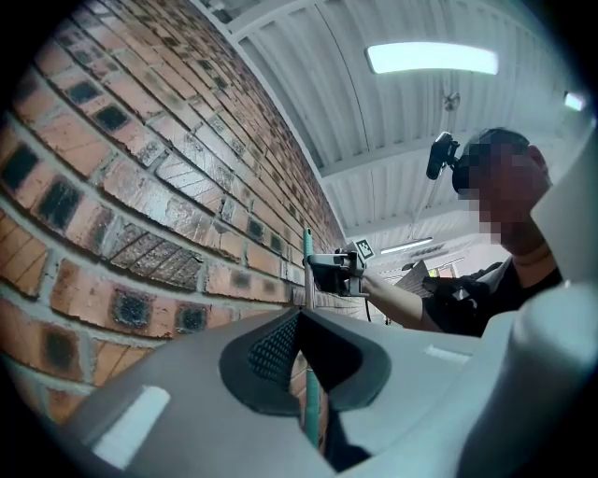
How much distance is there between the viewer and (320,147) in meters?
1.410

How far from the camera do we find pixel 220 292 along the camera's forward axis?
18.9cm

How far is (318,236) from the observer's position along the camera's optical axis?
75.0cm

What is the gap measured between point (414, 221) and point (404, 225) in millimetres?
221

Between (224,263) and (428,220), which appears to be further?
(428,220)

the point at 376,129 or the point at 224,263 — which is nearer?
the point at 224,263

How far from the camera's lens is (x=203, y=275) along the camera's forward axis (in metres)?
0.171

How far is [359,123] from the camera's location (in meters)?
1.131

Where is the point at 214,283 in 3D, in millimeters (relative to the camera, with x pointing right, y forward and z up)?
(-124, 184, -66)

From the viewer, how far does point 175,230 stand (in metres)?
0.148

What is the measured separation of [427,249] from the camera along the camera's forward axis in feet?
12.882

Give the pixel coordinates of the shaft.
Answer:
(309, 411)

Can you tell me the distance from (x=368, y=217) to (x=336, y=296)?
7.150 ft

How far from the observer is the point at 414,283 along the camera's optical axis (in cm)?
116.7

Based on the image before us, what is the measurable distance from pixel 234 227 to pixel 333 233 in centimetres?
106.5

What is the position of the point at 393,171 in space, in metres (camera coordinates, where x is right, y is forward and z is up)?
(1.293, 1.602, 0.913)

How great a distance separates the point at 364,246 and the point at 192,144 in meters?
0.458

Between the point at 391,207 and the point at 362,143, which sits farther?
the point at 391,207
